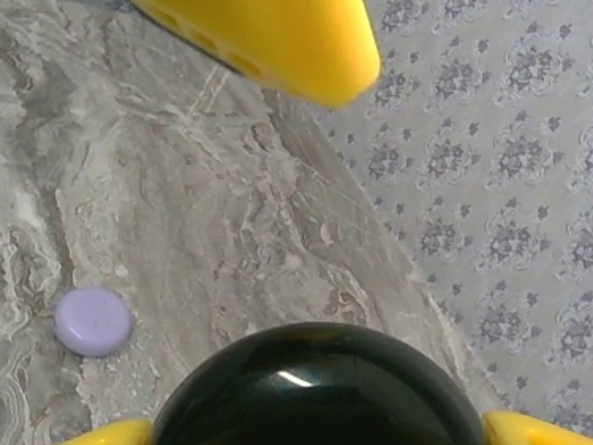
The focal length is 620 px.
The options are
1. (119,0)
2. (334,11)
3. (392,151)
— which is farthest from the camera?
(119,0)

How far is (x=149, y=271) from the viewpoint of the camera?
0.481 metres

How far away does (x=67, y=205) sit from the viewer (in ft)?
1.583

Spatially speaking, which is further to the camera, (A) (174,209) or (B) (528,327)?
(B) (528,327)

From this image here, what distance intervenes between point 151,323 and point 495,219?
1.212 feet

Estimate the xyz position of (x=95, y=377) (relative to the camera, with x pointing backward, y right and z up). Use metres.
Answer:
(-0.400, -0.129, -0.100)

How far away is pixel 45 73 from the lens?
0.570 m

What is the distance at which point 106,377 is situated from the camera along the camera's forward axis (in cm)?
40.4

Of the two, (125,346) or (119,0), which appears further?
(119,0)

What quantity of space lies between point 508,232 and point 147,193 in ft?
1.170

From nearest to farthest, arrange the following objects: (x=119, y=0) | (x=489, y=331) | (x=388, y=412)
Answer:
(x=388, y=412) < (x=489, y=331) < (x=119, y=0)

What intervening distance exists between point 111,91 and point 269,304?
26.6 centimetres

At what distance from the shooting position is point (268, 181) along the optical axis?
2.117 ft

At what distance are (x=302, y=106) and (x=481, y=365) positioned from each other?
38.6 centimetres

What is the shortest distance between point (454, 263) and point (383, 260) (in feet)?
0.264

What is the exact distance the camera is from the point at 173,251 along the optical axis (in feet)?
1.672

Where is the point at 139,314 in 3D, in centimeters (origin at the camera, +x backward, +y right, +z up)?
(-45.1, -11.3, -6.6)

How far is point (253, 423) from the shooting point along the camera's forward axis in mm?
73

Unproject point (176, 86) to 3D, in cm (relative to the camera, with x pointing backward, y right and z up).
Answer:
(-67.2, -13.0, 14.8)

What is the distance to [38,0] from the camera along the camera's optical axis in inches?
25.21

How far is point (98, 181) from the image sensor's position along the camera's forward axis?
51.6 centimetres

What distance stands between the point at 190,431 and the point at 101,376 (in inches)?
13.99
